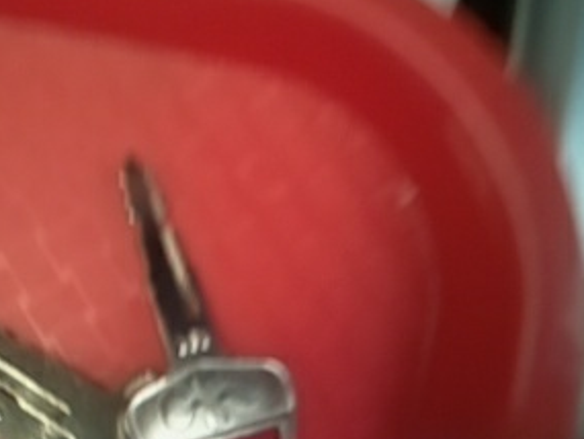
Estimate the distance between the camera and the point at <205, 318>. (Unit: millimetres)
111mm
How far would I have to move to get from the point at <99, 185> to the point at <37, 35> in a straight line in millimetres?
29mm
Is the point at <37, 35> more than 200mm from where the picture was taken? Write 1 for yes and 0 for no.
0
In three-dimensional space, how far apart are the point at <205, 318> and the point at <574, 403> in millimetres?
57mm
Determine the distance from the point at <130, 138> to the point at <257, 165>. (Unit: millimetres)
22mm
How far away from the viewer does the point at <257, 165> sit in millimetres?
120mm
The point at <130, 138> — depth in millimetres?
117mm
50mm: is the point at <361, 35> farther than that from the camera? Write 1 for yes and 0 for no.
1
